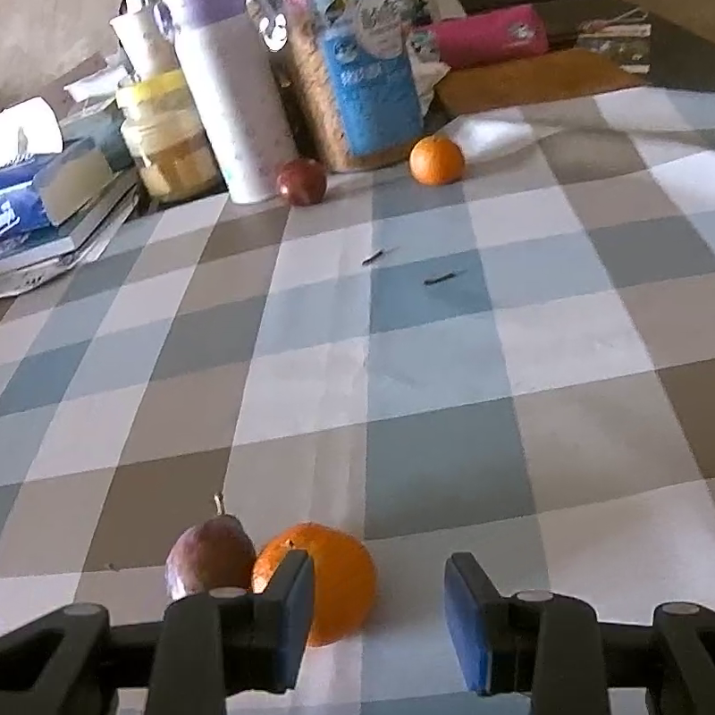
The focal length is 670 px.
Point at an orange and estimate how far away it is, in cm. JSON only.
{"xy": [434, 161], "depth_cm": 43.5}
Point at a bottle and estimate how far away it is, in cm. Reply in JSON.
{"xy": [221, 53], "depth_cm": 43.0}
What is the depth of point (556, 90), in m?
0.51
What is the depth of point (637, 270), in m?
0.32
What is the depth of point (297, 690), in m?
0.20
